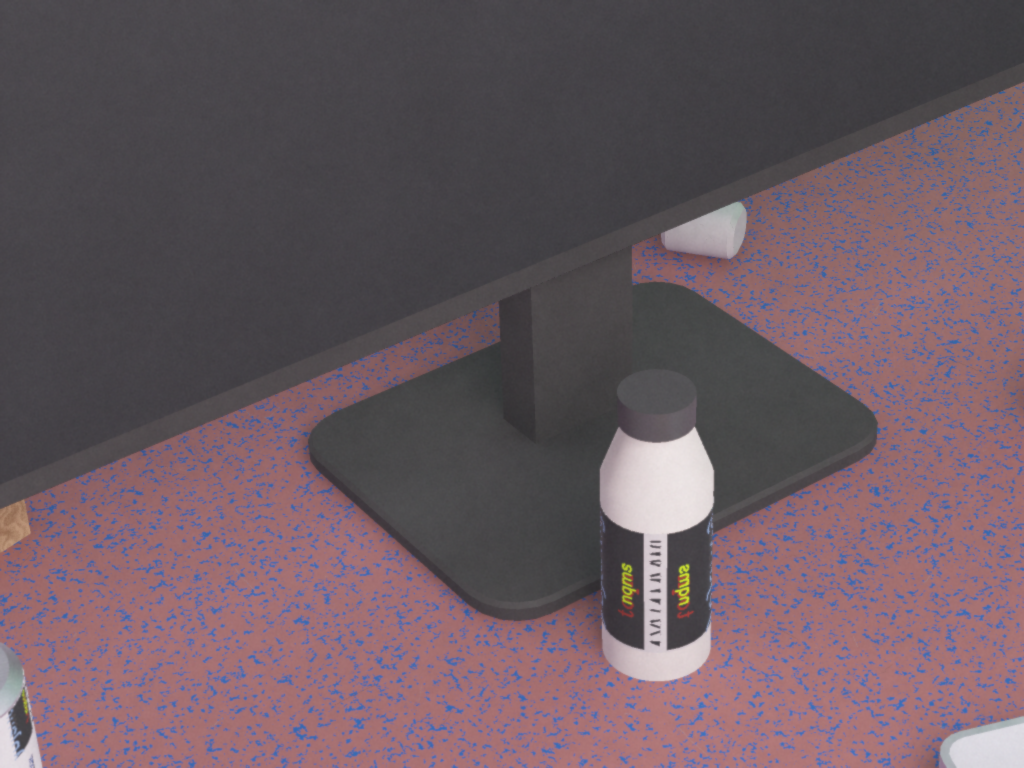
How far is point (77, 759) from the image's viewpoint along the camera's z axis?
94.8 centimetres

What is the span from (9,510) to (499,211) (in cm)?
25.1

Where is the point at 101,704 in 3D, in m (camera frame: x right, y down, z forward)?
(-0.164, 0.128, 0.973)

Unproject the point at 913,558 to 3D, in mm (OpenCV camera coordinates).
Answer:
(170, 74, 1032)

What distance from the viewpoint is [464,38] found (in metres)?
0.945

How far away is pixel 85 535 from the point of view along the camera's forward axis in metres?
1.063

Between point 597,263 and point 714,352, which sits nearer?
point 597,263

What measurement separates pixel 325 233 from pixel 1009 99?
1.807 feet

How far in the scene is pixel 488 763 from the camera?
0.938m

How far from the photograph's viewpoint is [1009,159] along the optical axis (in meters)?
1.306

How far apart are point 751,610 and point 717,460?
0.301 ft

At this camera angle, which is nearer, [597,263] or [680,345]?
[597,263]

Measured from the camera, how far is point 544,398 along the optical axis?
1.080 m

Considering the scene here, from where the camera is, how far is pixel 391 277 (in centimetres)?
97.9

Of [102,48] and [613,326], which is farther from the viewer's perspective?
[613,326]

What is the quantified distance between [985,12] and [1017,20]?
25 mm

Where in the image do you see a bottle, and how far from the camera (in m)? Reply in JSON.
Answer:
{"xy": [656, 531], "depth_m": 0.930}

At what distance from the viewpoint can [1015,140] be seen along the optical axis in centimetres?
132.2
